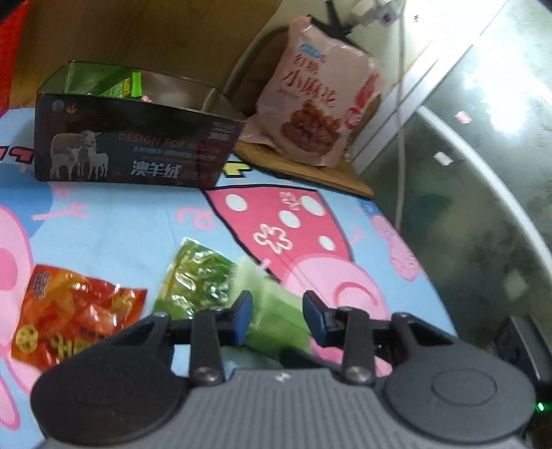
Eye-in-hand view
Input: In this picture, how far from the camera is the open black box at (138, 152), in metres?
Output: Approximately 0.191 metres
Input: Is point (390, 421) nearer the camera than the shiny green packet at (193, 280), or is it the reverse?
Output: Point (390, 421)
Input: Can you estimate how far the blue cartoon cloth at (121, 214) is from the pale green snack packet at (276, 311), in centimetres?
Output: Approximately 14.9 centimetres
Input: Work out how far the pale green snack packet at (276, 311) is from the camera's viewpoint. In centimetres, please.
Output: Approximately 16.6 centimetres
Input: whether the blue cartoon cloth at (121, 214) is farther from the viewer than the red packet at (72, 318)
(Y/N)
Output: Y
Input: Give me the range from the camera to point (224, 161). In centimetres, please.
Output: Approximately 25.3 centimetres
